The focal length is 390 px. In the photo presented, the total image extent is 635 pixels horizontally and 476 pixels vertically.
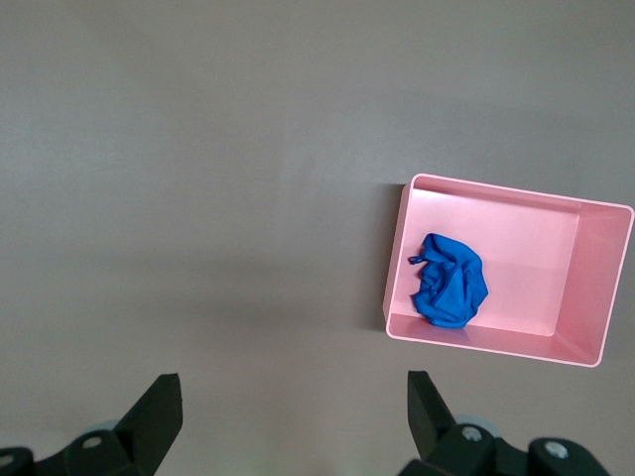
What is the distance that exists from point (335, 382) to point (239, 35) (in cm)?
60.8

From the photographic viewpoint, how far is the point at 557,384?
2.201 feet

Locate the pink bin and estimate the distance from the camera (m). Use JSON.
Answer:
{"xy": [594, 297], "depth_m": 0.584}

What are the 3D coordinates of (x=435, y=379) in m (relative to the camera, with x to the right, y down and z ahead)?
(0.203, 0.246, 0.674)

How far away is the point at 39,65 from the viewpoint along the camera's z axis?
63.0cm

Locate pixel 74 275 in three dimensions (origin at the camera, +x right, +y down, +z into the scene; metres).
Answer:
(-0.427, 0.062, 0.664)

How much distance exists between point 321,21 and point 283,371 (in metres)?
0.592

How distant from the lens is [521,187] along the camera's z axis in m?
0.640

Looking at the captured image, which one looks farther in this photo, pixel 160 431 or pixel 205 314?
pixel 205 314

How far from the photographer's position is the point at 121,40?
0.624 meters

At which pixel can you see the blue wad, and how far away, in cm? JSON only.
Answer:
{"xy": [450, 281], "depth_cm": 61.2}

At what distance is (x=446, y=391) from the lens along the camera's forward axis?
0.676 m

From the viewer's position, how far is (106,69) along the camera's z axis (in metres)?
0.629

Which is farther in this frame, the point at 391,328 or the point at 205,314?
the point at 205,314

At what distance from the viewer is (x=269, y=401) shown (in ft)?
2.236

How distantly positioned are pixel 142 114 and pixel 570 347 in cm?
79.7

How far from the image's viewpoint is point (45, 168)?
646 millimetres

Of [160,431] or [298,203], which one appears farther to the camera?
[298,203]

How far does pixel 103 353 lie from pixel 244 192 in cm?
38.3
